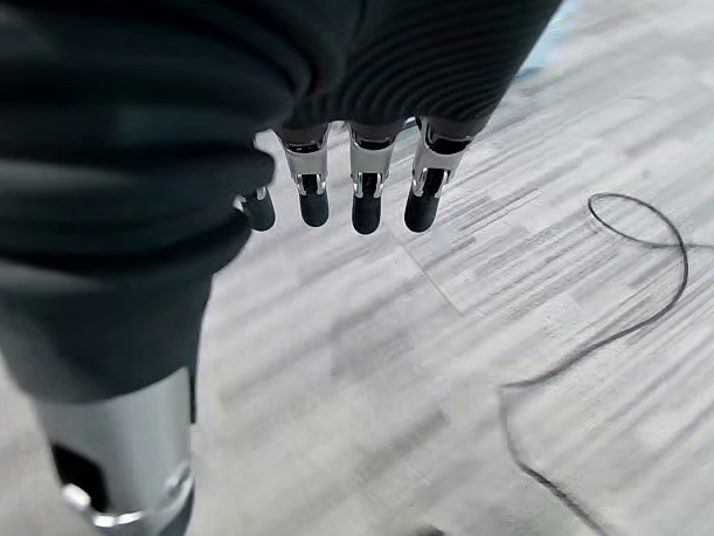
The range from the camera to the surface at (241, 368) is 0.615 metres.
The range from the camera to the surface at (196, 495) is 0.523 metres.
The range from the camera to the surface at (314, 118) is 0.097 metres.
The range from the camera to the surface at (27, 266) is 0.053 metres.
The range from the camera to the surface at (248, 524) is 0.504 metres.
The range from the camera to the surface at (568, 481) is 0.526 metres.
The distance between the lens and the surface at (674, 365) is 0.604 metres.
